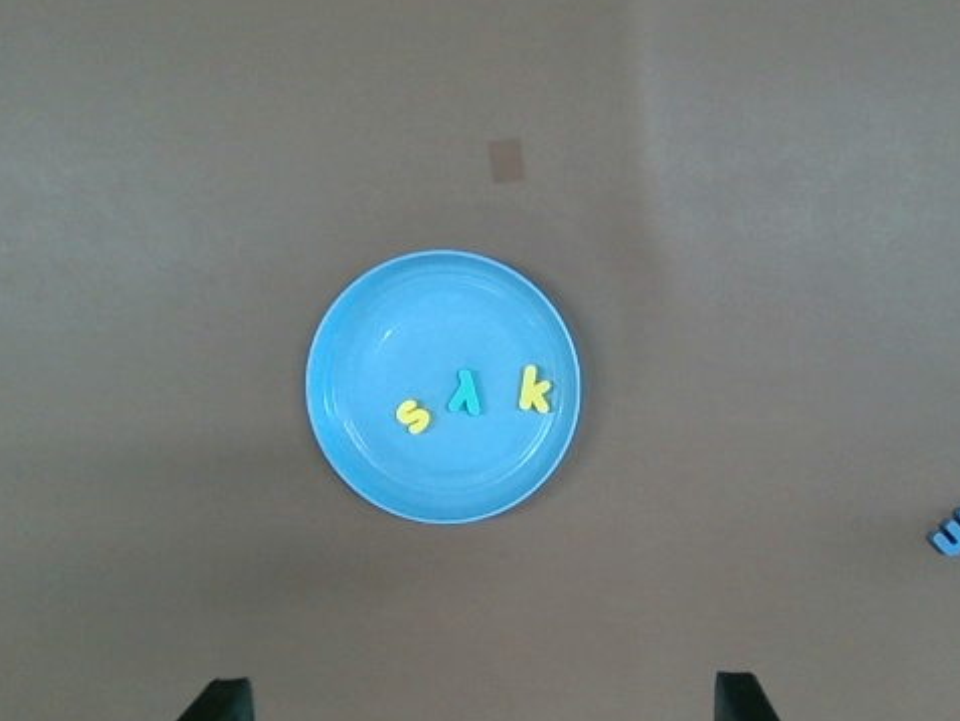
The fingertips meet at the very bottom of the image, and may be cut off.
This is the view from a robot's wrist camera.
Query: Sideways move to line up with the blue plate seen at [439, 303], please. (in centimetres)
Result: left by 6.2 centimetres
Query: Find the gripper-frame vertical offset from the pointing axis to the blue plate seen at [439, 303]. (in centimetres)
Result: up by 9.3 centimetres
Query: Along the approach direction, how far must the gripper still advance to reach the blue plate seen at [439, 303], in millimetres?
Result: approximately 416 millimetres
